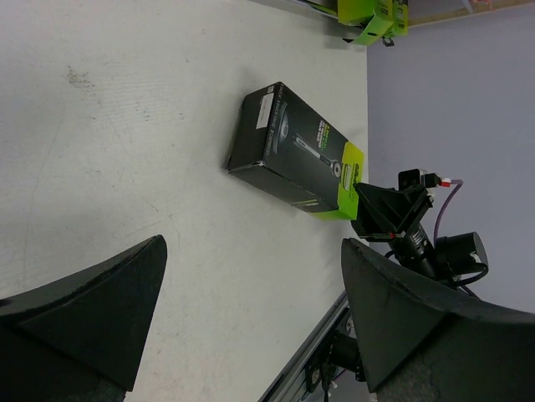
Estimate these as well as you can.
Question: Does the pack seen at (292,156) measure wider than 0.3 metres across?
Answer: no

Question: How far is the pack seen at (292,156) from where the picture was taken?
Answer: Around 349 millimetres.

